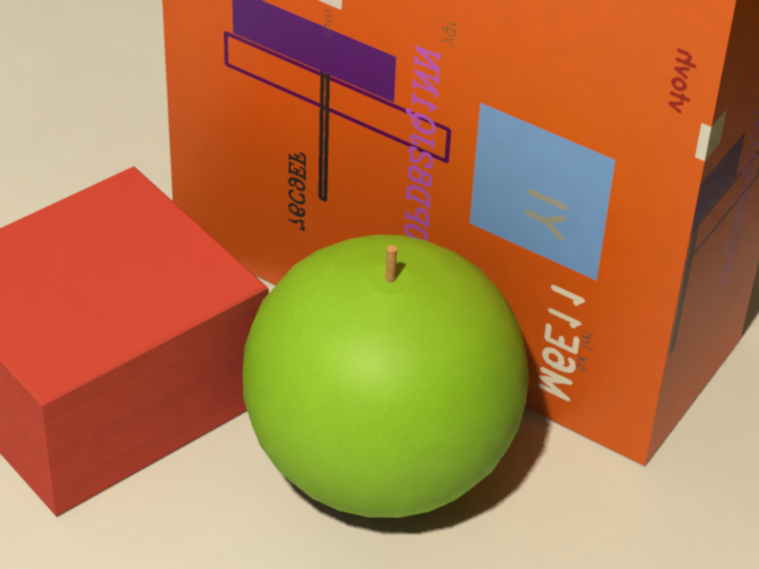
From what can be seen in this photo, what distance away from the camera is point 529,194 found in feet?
1.591

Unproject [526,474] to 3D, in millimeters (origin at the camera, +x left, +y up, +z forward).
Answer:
(-40, -51, 517)

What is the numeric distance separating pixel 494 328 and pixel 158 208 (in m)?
0.107

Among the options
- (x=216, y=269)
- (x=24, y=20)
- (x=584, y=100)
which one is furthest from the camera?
(x=24, y=20)

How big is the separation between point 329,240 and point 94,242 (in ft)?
0.222

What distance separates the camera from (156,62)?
0.644 meters

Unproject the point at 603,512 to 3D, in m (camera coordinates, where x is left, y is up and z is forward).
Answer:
(-0.059, -0.060, 0.508)

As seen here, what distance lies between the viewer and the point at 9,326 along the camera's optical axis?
0.489 m

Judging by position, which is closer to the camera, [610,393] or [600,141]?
[600,141]

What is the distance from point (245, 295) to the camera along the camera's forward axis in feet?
1.642

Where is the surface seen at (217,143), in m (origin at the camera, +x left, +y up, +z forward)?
(0.046, 0.040, 0.543)

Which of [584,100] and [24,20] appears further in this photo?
[24,20]

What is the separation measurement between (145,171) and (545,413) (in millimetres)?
157

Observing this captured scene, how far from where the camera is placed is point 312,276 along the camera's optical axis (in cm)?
47.8

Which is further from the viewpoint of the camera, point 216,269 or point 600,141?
point 216,269

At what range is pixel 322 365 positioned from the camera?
1.517ft

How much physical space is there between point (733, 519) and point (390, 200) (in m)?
0.124

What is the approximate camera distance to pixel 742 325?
552 millimetres

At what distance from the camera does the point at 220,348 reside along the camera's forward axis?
50.5cm

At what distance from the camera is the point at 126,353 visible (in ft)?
1.587

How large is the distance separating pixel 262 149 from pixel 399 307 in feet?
0.290

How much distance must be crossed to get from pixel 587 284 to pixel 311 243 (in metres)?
0.091

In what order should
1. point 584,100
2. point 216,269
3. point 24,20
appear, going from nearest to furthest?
1. point 584,100
2. point 216,269
3. point 24,20
